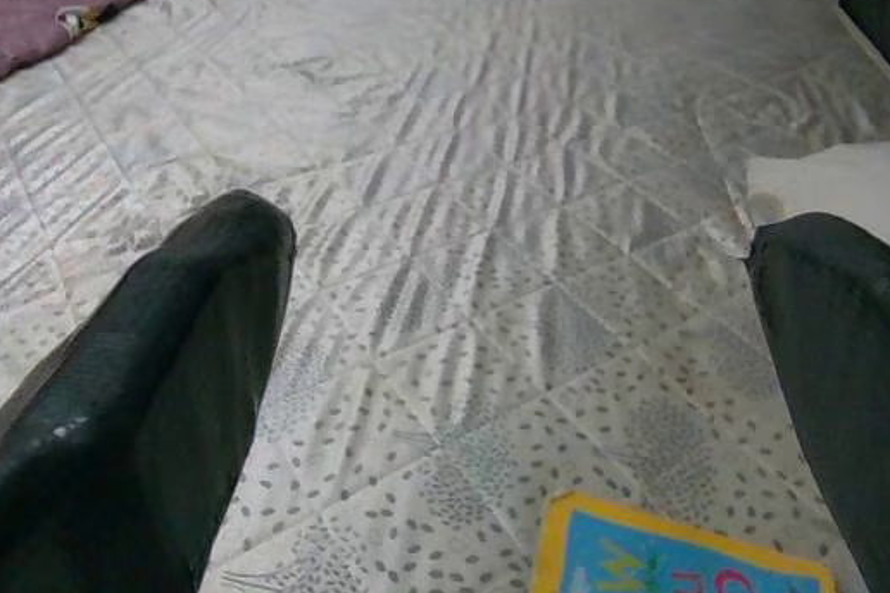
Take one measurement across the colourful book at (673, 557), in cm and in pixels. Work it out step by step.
Physical size ≈ 17.9 cm
Endpoints: (537, 557), (799, 557)
Size in the image = 799 - 537 = 262 px
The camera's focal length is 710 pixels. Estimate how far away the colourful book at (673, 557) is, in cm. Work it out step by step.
Distance = focal length × physical size / size in the image = 710 × 17.9 / 262 = 48.5 cm
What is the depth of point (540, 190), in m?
0.814
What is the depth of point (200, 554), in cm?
7.4
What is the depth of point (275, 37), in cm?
113.7
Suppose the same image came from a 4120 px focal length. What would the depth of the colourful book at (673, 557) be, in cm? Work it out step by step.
Distance = focal length × physical size / size in the image = 4120 × 17.9 / 262 = 281.5 cm
